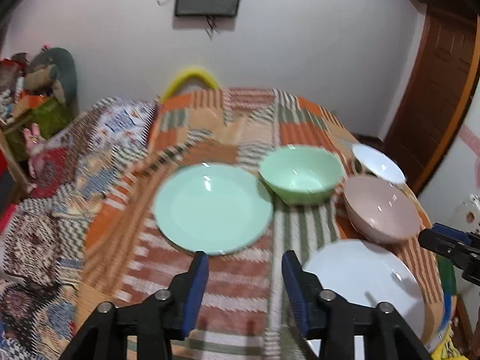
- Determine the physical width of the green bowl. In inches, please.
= 5.4
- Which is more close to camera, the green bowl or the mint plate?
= mint plate
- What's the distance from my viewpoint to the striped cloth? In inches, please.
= 9.5
